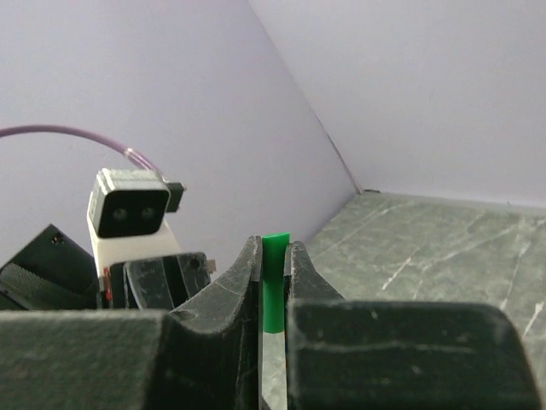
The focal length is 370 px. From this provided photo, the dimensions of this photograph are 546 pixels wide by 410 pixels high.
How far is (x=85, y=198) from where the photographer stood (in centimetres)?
66.9

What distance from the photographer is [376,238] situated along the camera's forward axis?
0.741 m

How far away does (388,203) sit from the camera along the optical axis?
0.817m

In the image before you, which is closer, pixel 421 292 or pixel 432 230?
pixel 421 292

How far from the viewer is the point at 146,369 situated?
3.2cm

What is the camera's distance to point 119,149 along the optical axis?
31.0 cm

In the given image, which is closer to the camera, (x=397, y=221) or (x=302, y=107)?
(x=397, y=221)

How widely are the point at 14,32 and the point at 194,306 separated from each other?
0.710 meters

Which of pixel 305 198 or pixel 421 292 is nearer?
pixel 421 292

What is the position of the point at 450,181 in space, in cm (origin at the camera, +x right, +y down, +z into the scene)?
(34.6, -4.6, 69.7)

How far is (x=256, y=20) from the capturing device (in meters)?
0.786

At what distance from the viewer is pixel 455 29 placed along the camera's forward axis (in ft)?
1.616

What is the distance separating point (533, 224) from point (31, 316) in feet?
2.184

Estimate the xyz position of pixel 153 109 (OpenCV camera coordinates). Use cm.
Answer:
(-22.3, -17.9, 70.8)

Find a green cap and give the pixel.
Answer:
(274, 283)

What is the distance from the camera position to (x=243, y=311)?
80mm

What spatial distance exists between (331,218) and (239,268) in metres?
0.833

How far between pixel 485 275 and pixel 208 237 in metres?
0.516
